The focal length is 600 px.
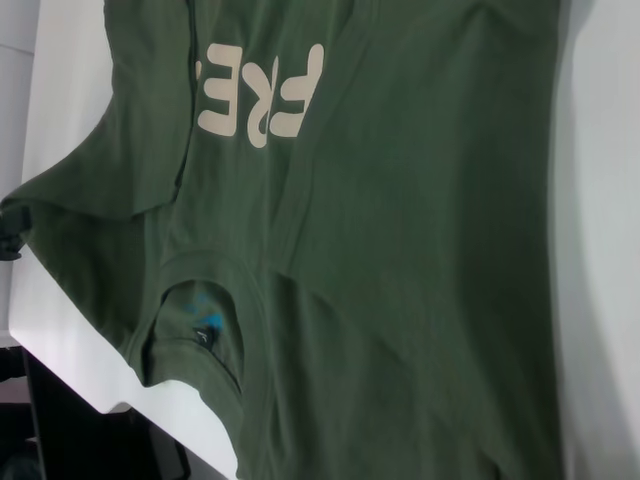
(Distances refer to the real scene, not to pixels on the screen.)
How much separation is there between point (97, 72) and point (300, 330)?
43.2cm

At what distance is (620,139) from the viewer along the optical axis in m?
0.20

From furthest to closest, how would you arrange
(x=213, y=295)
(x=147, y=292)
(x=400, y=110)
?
(x=147, y=292), (x=213, y=295), (x=400, y=110)

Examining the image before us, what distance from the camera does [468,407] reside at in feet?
0.74

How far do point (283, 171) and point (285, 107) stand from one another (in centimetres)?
3.7

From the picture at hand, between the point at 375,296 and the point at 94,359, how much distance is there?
0.37 metres

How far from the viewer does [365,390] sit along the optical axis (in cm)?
26.7

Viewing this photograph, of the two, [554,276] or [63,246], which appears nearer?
[554,276]

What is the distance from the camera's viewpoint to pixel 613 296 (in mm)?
203

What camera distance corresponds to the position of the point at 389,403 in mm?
257

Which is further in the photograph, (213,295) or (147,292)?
(147,292)

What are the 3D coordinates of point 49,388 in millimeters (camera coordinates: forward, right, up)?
(737, -333, -176)

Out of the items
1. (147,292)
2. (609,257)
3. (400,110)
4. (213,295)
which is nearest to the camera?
(609,257)

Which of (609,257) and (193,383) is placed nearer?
(609,257)

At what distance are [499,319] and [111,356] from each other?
0.39 metres

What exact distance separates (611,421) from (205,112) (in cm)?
29.8

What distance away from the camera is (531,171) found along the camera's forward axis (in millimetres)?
221

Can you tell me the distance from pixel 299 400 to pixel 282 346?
29 millimetres

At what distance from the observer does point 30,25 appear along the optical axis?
0.89 m

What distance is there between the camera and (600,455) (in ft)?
0.67

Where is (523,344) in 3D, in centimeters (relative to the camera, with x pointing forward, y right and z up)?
(22.0, 7.1, -3.7)

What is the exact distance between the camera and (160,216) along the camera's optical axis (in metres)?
0.45

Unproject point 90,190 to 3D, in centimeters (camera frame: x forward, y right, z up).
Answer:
(49.6, -19.1, 4.3)
